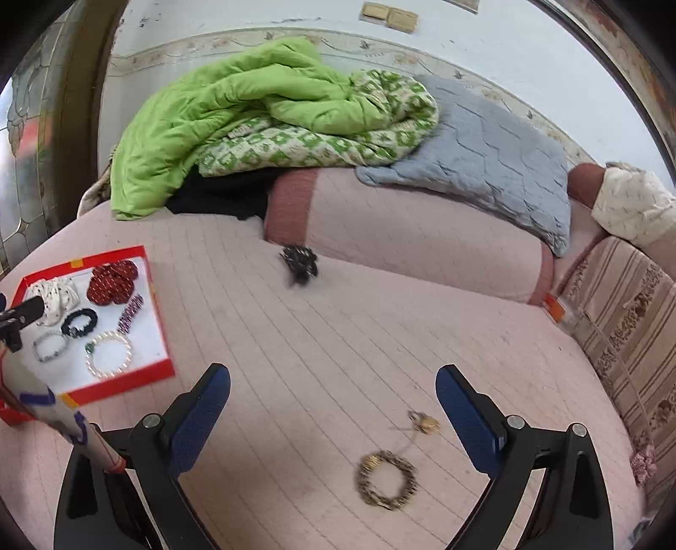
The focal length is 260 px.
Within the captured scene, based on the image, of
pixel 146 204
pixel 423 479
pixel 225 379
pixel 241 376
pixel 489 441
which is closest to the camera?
pixel 489 441

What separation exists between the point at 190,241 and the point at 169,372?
0.976ft

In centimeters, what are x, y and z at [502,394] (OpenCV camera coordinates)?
(24.7, 15.0, 30.3)

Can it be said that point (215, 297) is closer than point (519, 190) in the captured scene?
Yes

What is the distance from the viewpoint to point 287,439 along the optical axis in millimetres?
210

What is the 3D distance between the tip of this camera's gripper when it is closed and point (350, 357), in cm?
19.1

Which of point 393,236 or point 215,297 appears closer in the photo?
point 215,297

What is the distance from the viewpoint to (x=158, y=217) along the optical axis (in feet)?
1.534

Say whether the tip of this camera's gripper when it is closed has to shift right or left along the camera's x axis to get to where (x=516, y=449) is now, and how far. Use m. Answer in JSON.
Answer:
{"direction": "right", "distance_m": 0.052}

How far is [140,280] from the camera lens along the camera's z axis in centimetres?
31.3

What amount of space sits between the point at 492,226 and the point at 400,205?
246mm

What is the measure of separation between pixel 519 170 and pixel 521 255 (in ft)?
0.743

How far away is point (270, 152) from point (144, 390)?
0.478 meters

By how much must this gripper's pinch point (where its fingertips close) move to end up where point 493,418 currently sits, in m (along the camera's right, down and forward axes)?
(0.051, 0.005, -0.063)

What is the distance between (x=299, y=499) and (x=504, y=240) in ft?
2.163

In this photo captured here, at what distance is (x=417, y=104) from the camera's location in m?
0.425

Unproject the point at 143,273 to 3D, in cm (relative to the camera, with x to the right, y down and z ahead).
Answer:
(-29.8, -3.0, 32.7)

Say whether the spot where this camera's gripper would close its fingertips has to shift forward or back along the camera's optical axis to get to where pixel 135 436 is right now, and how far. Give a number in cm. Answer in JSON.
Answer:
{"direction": "back", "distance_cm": 7.7}

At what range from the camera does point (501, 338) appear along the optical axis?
1.363 ft

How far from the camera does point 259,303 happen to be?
0.359 m

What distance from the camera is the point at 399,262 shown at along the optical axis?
0.554 metres

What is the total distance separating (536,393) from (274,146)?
673 millimetres

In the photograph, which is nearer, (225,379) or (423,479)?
(225,379)

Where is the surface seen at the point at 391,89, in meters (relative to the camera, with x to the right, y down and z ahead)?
(0.133, -0.464, 0.450)

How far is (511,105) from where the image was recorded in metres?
0.506

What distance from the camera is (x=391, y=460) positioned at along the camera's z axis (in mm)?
210

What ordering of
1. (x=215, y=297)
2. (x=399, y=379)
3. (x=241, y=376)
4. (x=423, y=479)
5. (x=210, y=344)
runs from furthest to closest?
(x=215, y=297), (x=399, y=379), (x=210, y=344), (x=241, y=376), (x=423, y=479)
